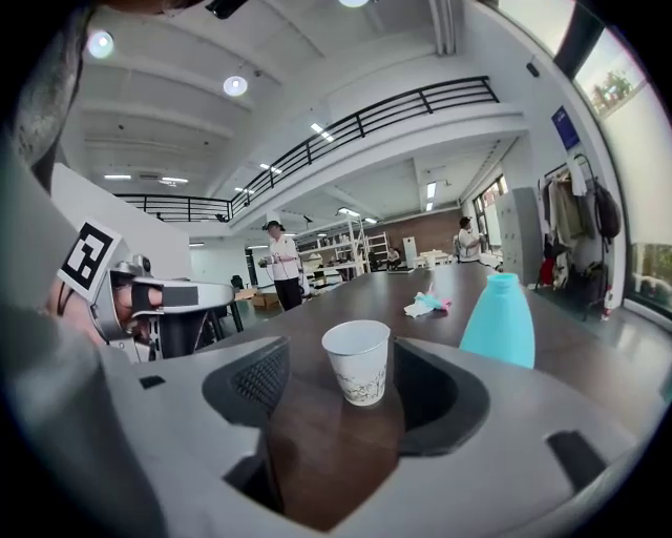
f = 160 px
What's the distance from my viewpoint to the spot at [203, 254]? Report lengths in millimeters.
4359 mm.
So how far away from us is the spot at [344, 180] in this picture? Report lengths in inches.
114.7 in.
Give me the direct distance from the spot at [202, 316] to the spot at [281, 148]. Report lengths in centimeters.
437.4 cm.
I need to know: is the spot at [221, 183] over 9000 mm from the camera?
Nope.
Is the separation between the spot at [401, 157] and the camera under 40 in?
Nope.
